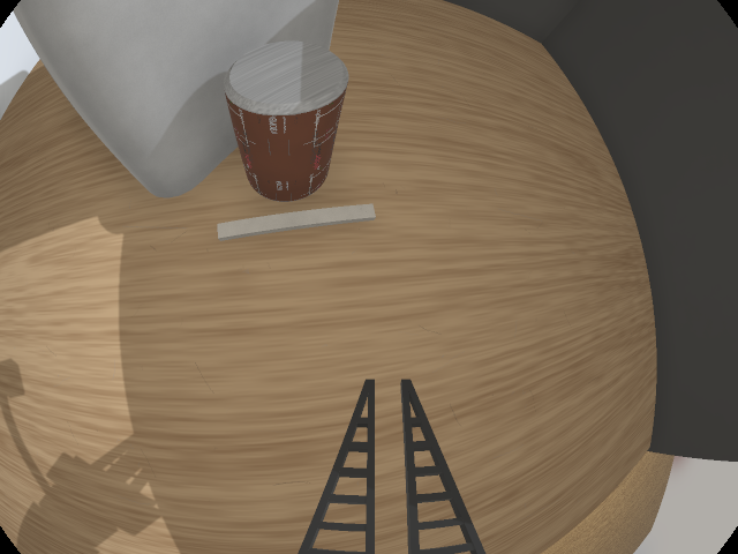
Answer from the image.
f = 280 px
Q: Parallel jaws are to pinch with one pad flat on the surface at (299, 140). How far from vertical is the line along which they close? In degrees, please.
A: 90°.
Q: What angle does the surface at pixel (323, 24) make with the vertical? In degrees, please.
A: 0°.
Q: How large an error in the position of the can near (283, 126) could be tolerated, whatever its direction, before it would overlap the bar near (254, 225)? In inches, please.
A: 0.4in.
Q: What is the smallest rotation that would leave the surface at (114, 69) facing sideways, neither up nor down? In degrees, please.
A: 0°.
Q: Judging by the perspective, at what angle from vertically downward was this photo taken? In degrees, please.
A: 18°.
